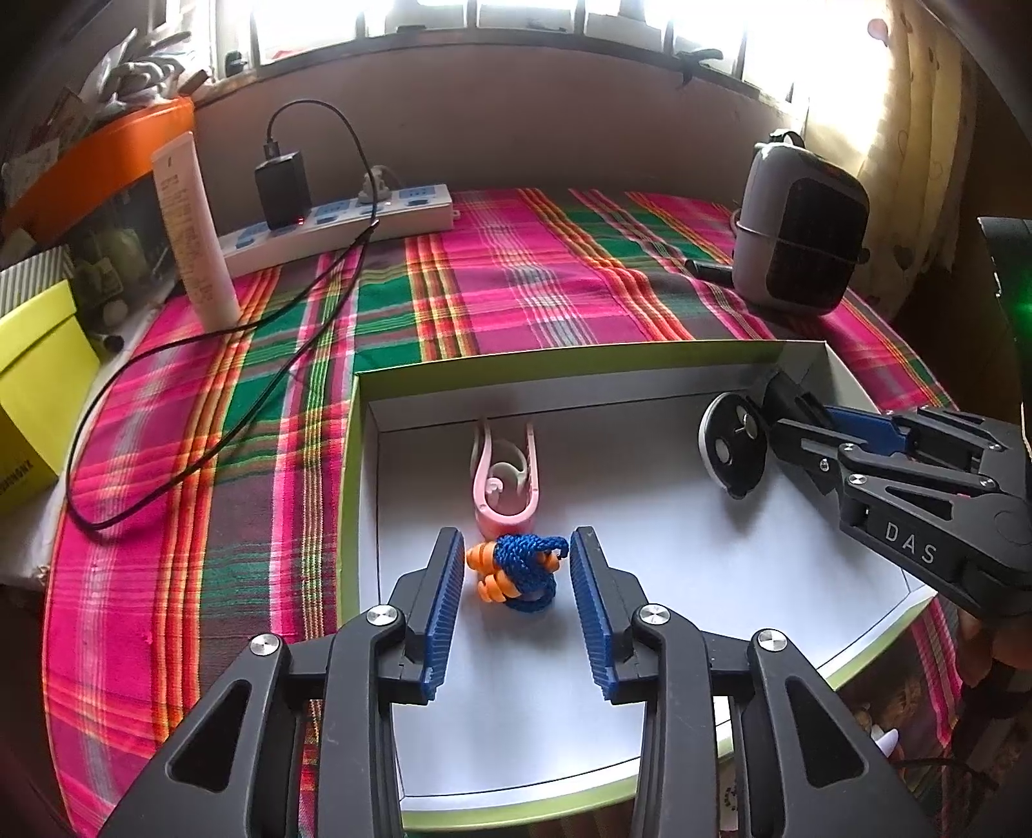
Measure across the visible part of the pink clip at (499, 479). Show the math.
Real size ≈ 2.1 cm
Opposite edges: (472, 481), (537, 477)
Size in pixels = sqrt((537 - 472)^2 + (481 - 477)^2) = 65 px
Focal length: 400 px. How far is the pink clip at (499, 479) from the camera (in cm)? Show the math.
Depth = focal length * real size / size in pixels = 400 * 2.1 / 65 = 12.9 cm
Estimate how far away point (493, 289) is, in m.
0.239
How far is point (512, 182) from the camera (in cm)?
44.4
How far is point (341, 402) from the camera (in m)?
0.174
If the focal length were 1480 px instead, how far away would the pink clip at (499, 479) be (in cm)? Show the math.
Depth = focal length * real size / size in pixels = 1480 * 2.1 / 65 = 47.8 cm
